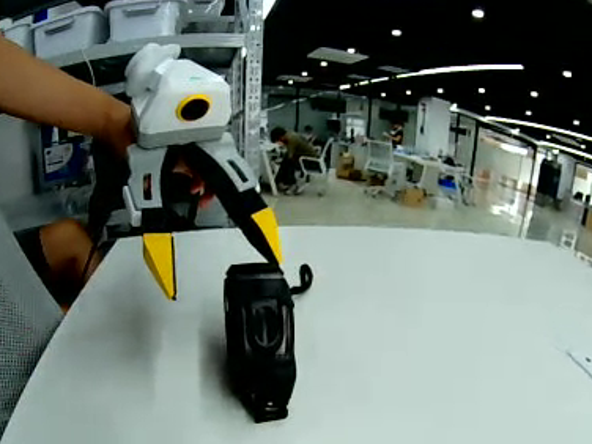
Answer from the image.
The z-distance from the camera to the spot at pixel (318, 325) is 0.316 m.
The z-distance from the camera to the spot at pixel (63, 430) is 0.156 m.
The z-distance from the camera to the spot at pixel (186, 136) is 0.264 m.
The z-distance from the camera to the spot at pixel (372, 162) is 4.875 m.
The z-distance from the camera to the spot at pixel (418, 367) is 0.259 m.
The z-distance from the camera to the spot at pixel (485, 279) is 0.467 m.
